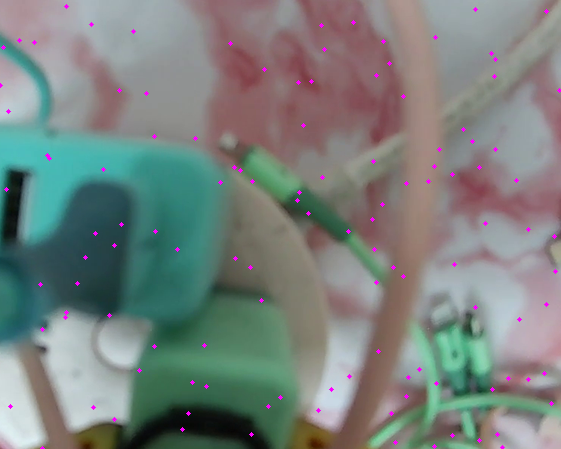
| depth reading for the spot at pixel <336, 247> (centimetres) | 14.2 |
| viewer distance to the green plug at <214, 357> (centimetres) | 7.1 |
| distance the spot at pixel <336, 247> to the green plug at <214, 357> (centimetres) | 7.6 |
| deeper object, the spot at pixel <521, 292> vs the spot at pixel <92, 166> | spot at pixel <521, 292> |
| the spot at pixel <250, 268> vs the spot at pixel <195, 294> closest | spot at pixel <195, 294> |
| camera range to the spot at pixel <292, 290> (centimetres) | 11.2 |
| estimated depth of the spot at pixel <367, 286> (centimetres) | 14.4 |
